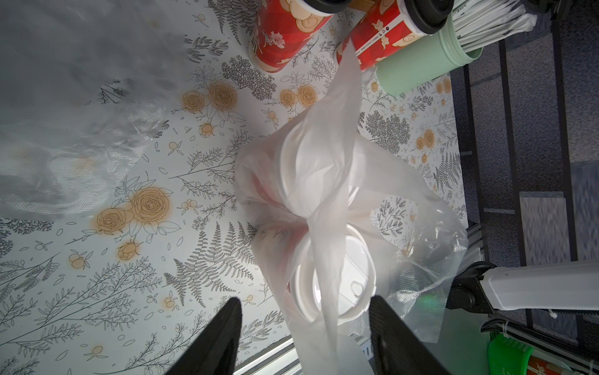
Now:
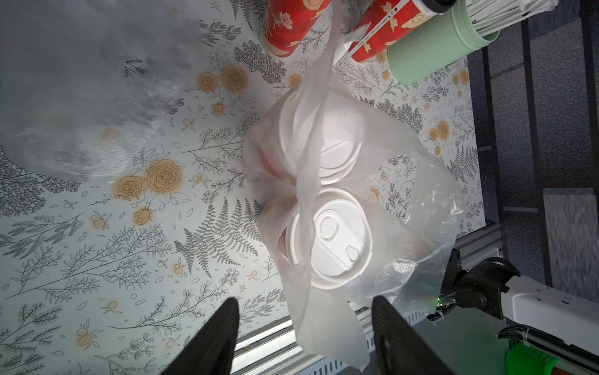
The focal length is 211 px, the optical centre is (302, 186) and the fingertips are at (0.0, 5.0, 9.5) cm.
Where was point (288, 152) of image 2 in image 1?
[292, 193]
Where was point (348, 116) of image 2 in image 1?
[353, 155]
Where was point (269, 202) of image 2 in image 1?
[263, 225]
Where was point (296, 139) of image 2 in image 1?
[303, 182]
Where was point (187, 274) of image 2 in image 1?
[179, 306]
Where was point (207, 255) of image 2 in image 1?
[200, 284]
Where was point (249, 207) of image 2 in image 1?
[242, 230]
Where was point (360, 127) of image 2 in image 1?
[362, 167]
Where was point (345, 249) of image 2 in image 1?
[350, 285]
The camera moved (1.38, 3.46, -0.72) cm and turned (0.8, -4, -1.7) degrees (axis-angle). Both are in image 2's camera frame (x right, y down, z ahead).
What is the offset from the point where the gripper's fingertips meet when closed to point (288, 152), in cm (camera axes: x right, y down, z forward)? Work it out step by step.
Same point in image 1: (292, 193)
Lens distortion: small
Without the rotation = (292, 193) rotated by (-0.8, 4, 1.7) degrees = (306, 196)
Shift in y = 196 - 152 = 44 px
Pixels from centre = 196 - 186 = 10 px
Depth = (focal length · move down - pixels from centre · move ahead) / shift = (211 · 3.46 - 10 · (-0.72)) / 44 = (730.06 - (-7.2)) / 44 = 737.26 / 44 = 16.8 cm
Right of the camera ≈ -1.1 cm
Down from the camera ≈ -2.5 cm
Offset = (right, down, depth) - fingertips = (-1.1, -2.5, 16.8) - (0.0, 5.0, 9.5) = (-1.1, -7.5, 7.3) cm
If I closed now, would that point be between the fingertips? no
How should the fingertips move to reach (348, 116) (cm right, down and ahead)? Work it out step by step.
Same point in image 1: (353, 155)
Lens distortion: small
Without the rotation = (353, 155) rotated by (-0.8, 4, 1.7) degrees = (370, 159)
Shift in y = 159 - 116 = 43 px
Pixels from centre = 159 - 186 = -27 px
Depth = (focal length · move down - pixels from centre · move ahead) / shift = (211 · 3.46 - (-27) · (-0.72)) / 43 = (730.06 - 19.44) / 43 = 710.62 / 43 = 16.5 cm
Right of the camera ≈ 3.7 cm
Down from the camera ≈ -5.1 cm
Offset = (right, down, depth) - fingertips = (3.7, -5.1, 16.5) - (0.0, 5.0, 9.5) = (3.7, -10.1, 7.0) cm
If I closed now, would that point be between the fingertips? no
